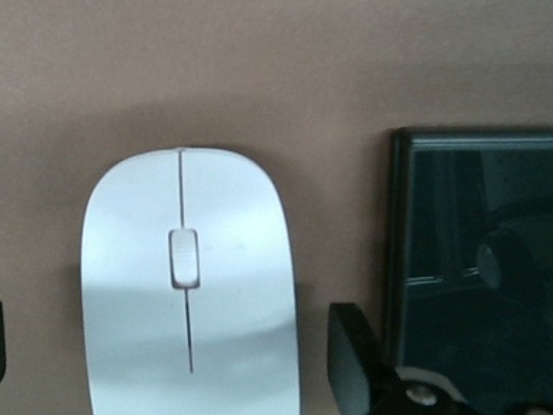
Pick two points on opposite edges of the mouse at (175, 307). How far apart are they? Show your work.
True size ≈ 5.4 cm
Edge pixels: (83, 311), (294, 303)
Size in the image = √((294 - 83)² + (311 - 303)²) = 211 px
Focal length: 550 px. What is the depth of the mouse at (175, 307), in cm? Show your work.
Depth = focal length × true size / size in the image = 550 × 5.4 / 211 = 14.1 cm
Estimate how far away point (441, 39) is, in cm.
15.1
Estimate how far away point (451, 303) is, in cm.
14.9
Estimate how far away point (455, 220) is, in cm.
14.5
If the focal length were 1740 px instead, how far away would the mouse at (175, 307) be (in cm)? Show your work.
Depth = focal length × true size / size in the image = 1740 × 5.4 / 211 = 44.5 cm
